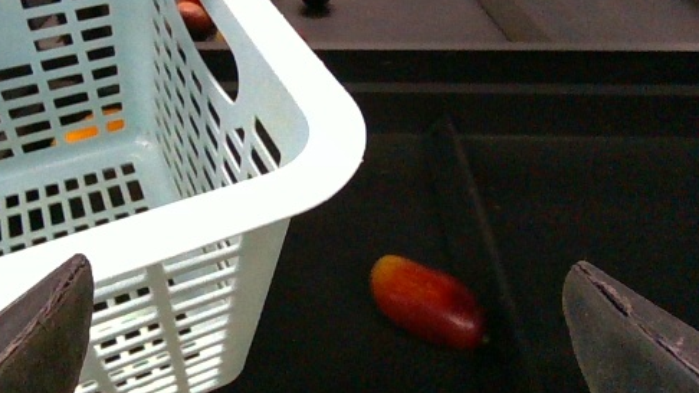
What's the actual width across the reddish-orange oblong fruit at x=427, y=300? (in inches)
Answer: 2.7 inches
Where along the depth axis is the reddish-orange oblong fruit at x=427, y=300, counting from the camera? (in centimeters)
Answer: 54.7 centimeters
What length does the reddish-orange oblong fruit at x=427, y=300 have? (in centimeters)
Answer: 11.2 centimeters
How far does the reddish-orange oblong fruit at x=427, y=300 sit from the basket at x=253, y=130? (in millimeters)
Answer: 376 millimeters
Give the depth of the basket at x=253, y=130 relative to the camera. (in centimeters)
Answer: 23.8 centimeters
